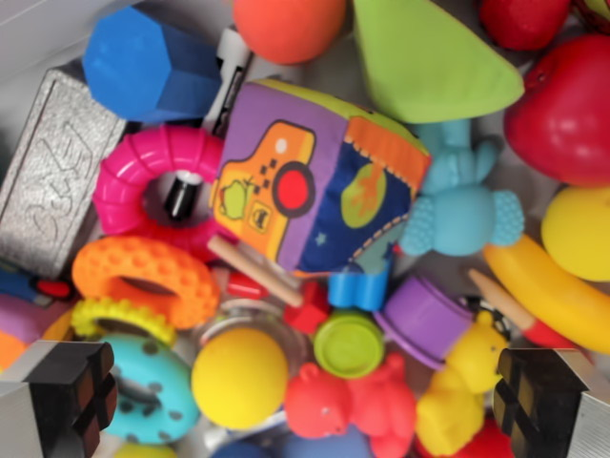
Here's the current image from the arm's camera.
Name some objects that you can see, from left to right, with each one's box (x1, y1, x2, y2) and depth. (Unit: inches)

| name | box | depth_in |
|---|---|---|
| silver metal box | [0, 63, 127, 278] | 11.6 |
| orange ring toy | [72, 236, 219, 329] | 11.1 |
| blue hexagonal prism | [84, 8, 221, 123] | 9.6 |
| pink ring toy | [92, 126, 234, 262] | 10.6 |
| turquoise ring toy | [102, 333, 200, 445] | 13.8 |
| yellow ball | [192, 328, 289, 429] | 11.5 |
| red bear toy | [284, 353, 416, 458] | 12.0 |
| purple cup | [375, 276, 473, 370] | 11.7 |
| yellow toy banana | [483, 236, 610, 354] | 11.9 |
| red toy apple | [504, 34, 610, 186] | 9.7 |
| yellow ball | [541, 187, 610, 281] | 11.1 |

